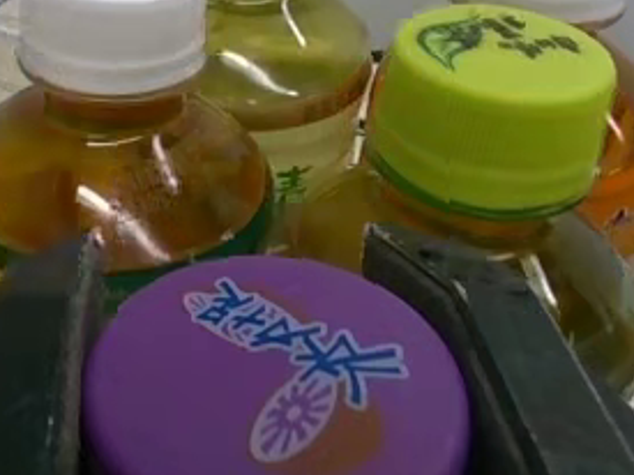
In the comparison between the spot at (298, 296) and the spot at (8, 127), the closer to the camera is the spot at (298, 296).
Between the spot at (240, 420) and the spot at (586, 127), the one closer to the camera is the spot at (240, 420).
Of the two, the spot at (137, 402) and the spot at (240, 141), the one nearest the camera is the spot at (137, 402).
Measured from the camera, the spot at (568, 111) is 123 mm away.
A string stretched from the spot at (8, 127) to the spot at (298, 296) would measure 92 mm.
